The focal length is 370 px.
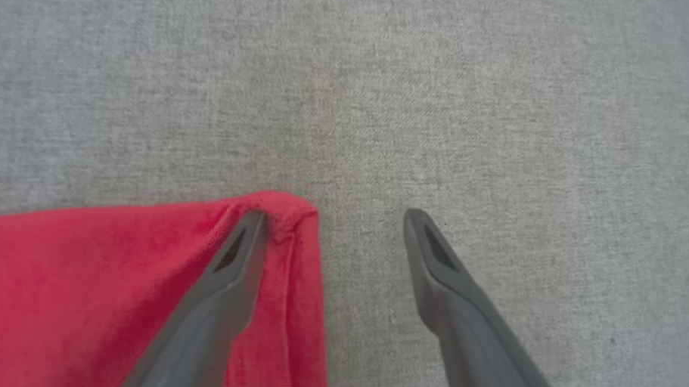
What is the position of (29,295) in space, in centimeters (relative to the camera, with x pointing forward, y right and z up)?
(9.1, -8.0, -2.6)

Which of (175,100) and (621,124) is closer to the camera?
(175,100)

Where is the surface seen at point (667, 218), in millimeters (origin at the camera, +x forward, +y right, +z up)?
(132, 119, -9)

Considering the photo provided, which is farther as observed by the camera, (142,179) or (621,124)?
(621,124)

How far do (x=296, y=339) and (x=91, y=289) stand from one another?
55 mm

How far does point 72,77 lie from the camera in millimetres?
100

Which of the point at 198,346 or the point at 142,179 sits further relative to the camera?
the point at 142,179

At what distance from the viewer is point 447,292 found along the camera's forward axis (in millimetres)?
76

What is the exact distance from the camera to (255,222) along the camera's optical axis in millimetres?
99

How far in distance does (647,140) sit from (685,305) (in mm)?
62

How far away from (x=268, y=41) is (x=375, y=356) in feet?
0.321

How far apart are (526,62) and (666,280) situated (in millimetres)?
93

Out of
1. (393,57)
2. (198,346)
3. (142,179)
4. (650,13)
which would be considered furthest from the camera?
(650,13)

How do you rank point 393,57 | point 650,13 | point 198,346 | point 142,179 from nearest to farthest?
point 198,346 → point 142,179 → point 393,57 → point 650,13

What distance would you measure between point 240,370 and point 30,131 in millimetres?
84

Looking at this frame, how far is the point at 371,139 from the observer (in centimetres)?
11.3

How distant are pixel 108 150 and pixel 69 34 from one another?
0.036 m

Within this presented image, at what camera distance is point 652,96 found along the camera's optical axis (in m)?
0.140

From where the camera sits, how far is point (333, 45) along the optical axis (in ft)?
0.384

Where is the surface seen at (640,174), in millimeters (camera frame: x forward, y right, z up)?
(132, 108, 7)

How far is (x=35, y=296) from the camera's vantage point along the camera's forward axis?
3.59 inches

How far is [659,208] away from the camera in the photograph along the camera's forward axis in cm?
13.2

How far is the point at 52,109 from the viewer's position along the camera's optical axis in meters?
0.098
